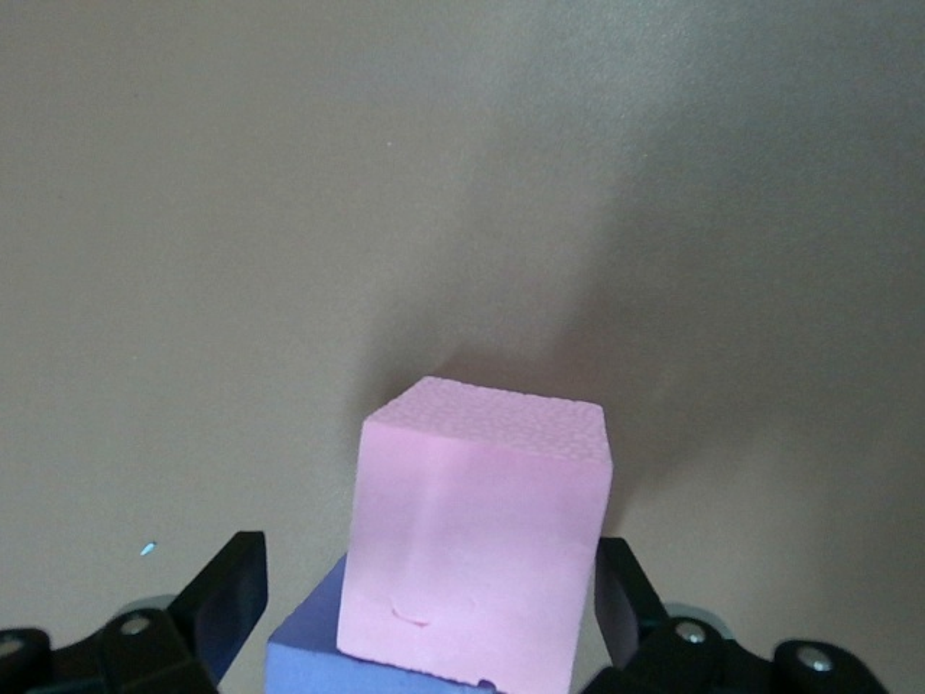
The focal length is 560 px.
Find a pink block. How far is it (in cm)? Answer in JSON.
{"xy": [483, 483], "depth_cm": 13.1}
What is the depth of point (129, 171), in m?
0.206
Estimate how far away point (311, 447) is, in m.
0.205
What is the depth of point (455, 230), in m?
0.187
